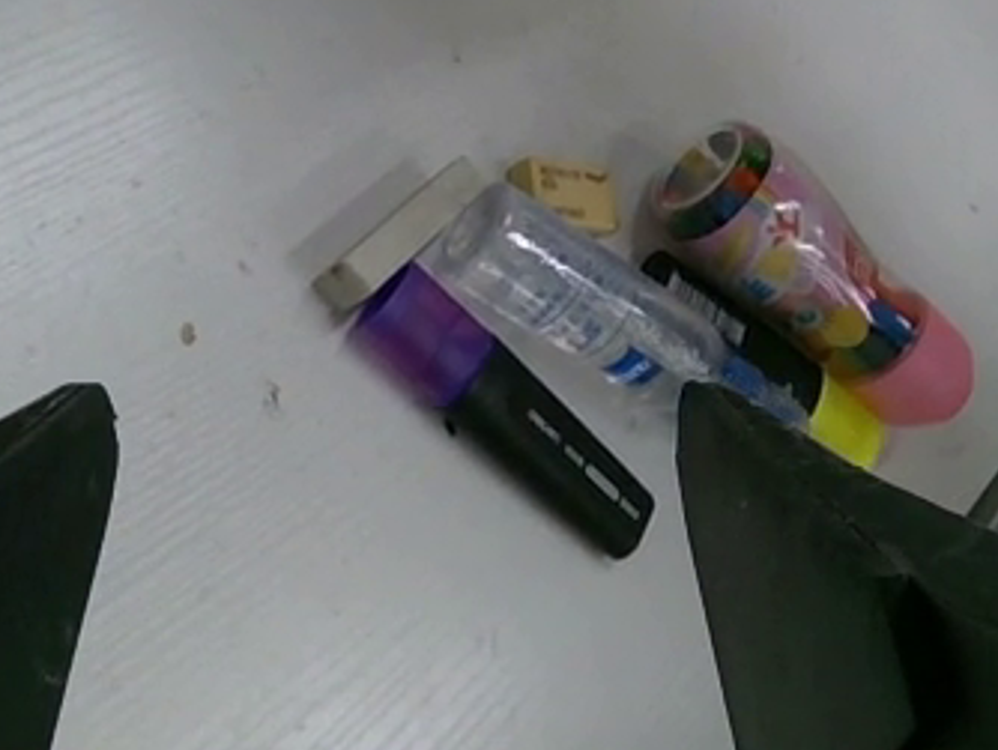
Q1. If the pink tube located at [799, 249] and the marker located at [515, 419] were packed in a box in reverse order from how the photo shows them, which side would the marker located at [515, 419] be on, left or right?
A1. Right.

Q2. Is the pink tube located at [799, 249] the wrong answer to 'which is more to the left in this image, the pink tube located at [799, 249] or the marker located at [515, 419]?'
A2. Yes.

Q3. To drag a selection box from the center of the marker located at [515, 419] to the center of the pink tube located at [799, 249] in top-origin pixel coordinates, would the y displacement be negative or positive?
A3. Negative.

